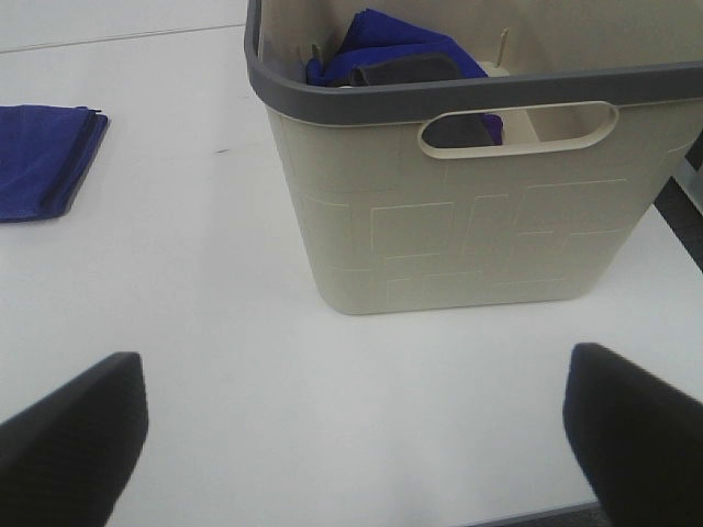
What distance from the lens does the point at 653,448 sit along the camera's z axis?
9.1 cm

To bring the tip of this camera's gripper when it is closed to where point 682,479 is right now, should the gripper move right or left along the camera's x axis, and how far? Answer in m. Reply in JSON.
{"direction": "right", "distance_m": 0.050}

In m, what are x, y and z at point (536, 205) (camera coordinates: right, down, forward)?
(0.104, -0.022, 0.309)

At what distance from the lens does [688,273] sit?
42.6 centimetres

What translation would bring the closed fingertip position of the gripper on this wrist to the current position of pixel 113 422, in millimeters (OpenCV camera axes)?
(-45, 2, -16)

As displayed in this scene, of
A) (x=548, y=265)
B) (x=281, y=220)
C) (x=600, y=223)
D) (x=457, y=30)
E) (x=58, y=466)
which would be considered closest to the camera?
(x=58, y=466)

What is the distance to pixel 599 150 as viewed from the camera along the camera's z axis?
27.5 centimetres

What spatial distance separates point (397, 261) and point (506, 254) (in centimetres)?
7.0

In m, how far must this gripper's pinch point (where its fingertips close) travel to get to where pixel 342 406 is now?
0.26

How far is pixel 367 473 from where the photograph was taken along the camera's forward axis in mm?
343

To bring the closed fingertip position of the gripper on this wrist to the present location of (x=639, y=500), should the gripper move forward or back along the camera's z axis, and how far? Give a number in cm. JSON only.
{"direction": "back", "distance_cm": 2.5}

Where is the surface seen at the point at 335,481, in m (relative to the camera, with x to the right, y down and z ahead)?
(-0.010, 0.146, 0.341)

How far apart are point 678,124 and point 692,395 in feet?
0.65

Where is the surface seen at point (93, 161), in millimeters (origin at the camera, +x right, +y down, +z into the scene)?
(-252, -81, 542)

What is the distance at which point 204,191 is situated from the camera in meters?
0.51

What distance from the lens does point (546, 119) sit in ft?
1.68

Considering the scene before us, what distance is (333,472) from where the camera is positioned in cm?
34.5

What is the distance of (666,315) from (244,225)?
1.110 ft

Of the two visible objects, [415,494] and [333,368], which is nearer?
[415,494]

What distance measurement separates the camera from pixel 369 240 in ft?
1.08

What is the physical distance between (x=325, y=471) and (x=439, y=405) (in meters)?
0.09

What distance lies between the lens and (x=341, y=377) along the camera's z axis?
385mm

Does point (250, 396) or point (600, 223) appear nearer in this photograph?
point (600, 223)

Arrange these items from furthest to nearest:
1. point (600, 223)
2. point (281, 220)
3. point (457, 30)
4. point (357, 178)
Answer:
point (457, 30)
point (281, 220)
point (600, 223)
point (357, 178)

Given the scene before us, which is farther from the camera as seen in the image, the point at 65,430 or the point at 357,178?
the point at 357,178

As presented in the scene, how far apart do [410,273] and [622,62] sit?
0.664ft

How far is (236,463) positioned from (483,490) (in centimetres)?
15.4
